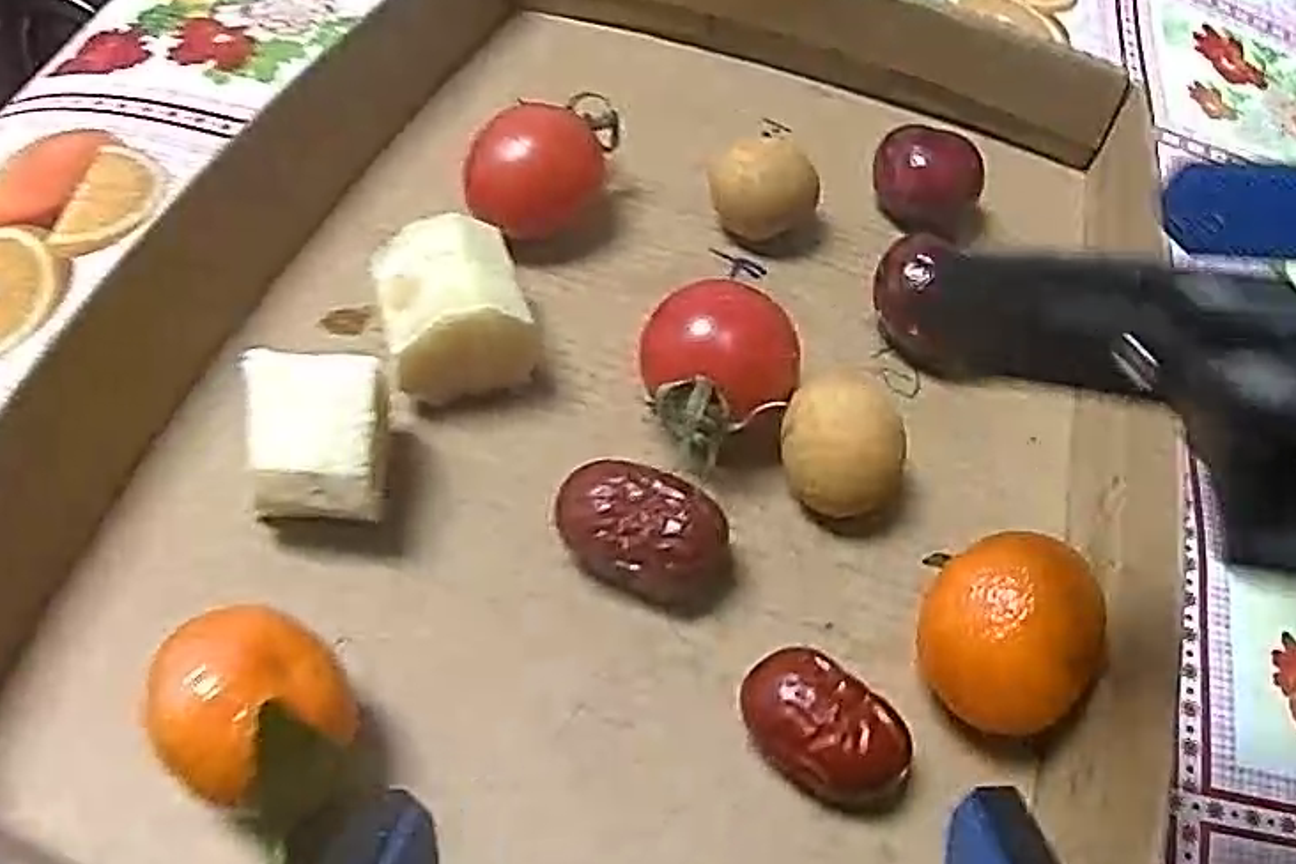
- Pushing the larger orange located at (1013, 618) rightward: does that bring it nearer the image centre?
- no
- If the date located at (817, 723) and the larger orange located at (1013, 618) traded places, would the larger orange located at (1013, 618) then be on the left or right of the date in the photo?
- left
